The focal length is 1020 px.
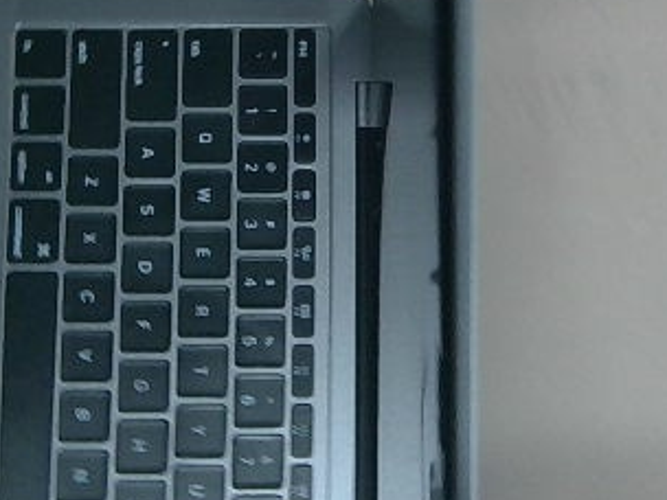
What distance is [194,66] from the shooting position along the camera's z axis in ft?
1.108

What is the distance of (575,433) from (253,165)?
18.1cm

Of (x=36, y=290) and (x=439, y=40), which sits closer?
(x=439, y=40)

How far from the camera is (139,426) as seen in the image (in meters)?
0.332

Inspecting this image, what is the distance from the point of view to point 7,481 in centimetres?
33.1

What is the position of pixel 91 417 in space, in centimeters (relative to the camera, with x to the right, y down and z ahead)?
(-7.6, 5.2, 33.2)

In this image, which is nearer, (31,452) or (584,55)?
(31,452)

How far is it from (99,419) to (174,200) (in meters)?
0.073

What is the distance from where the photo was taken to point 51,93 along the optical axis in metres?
0.338

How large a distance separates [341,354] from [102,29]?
0.134 m

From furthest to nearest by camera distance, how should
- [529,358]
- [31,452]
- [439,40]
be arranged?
[529,358]
[31,452]
[439,40]

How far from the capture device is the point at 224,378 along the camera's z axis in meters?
0.332

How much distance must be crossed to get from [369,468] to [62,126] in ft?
0.488

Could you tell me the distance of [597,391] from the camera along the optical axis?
0.421 metres

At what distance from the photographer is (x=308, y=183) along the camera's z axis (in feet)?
1.098

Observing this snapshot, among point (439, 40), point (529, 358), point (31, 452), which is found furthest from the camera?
point (529, 358)

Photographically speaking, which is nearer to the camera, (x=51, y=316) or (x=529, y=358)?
(x=51, y=316)

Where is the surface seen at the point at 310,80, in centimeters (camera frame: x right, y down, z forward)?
(-0.8, -5.7, 33.7)

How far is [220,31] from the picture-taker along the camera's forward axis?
338mm

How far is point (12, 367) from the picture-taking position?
1.092ft

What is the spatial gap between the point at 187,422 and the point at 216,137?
0.300 feet

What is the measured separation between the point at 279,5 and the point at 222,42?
0.023 meters

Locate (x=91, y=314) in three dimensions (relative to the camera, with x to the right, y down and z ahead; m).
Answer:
(-0.077, 0.020, 0.333)
